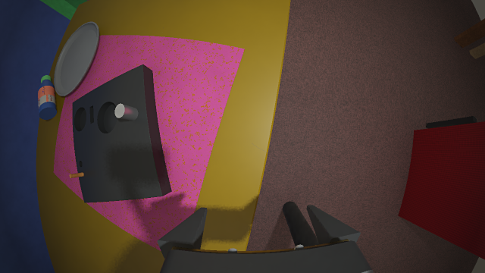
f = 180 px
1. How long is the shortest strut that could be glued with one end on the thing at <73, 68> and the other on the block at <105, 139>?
38 millimeters
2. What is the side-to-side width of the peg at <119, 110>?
17 millimeters
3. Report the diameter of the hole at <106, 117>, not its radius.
47 millimeters
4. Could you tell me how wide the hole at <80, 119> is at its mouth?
41 millimeters
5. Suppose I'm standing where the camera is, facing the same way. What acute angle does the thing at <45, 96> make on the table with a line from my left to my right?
60°
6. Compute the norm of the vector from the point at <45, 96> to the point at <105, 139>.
249 millimeters
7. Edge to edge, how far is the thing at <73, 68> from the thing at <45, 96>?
8 millimeters
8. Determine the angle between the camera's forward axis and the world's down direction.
6°
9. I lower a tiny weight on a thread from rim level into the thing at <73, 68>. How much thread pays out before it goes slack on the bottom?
11 millimeters
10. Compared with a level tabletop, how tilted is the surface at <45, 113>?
89°
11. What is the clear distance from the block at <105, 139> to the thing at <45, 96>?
104 millimeters
